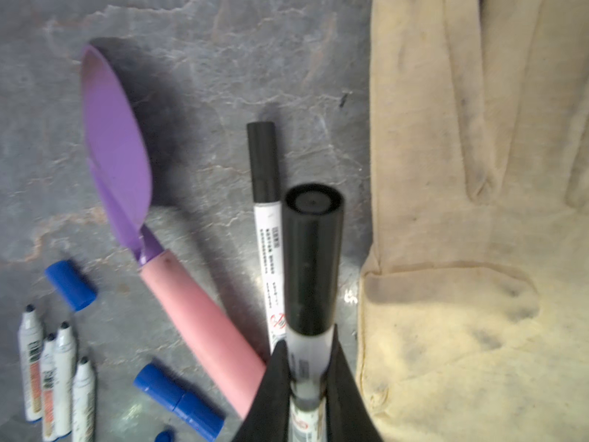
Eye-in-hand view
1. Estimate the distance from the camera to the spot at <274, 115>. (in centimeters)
11.6
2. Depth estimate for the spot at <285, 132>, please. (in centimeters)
11.7
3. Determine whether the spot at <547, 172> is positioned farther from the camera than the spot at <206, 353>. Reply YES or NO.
NO
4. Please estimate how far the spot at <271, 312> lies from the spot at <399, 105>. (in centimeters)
10.6
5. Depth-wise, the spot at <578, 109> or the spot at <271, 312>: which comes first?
spot at <578, 109>
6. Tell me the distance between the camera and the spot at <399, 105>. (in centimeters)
9.0
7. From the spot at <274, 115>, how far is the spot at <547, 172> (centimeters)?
10.8
